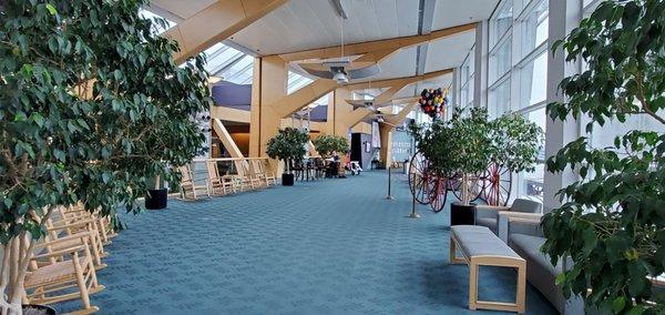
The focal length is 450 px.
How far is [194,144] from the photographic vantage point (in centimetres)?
287

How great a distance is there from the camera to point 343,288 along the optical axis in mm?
3756

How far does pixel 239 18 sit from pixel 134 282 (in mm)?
5880

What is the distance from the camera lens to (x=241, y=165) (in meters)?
13.1

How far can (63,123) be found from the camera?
6.19 ft

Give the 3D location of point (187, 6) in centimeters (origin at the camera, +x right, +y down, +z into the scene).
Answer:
(-294, -307, 917)

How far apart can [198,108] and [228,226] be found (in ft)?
13.8

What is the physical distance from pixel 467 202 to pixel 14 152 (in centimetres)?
603

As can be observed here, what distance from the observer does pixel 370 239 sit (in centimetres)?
586

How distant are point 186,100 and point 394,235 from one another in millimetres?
4128

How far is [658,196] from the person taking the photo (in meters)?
1.13

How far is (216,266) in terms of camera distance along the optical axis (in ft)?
14.5

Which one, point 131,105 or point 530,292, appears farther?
point 530,292

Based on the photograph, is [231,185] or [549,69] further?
[231,185]

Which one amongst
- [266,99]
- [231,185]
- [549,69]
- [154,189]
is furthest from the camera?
[266,99]

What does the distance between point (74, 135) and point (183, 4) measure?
25.4 feet

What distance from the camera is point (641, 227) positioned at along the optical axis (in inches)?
47.5

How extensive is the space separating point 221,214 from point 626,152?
22.7 ft

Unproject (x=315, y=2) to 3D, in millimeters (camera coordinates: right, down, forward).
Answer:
(-367, -3307, 9664)

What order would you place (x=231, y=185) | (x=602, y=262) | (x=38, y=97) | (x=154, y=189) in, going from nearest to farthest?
(x=602, y=262) < (x=38, y=97) < (x=154, y=189) < (x=231, y=185)

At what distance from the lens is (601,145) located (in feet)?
15.0

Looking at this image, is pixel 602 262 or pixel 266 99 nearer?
pixel 602 262

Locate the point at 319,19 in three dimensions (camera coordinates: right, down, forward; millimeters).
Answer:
(-306, -3317, 10859)
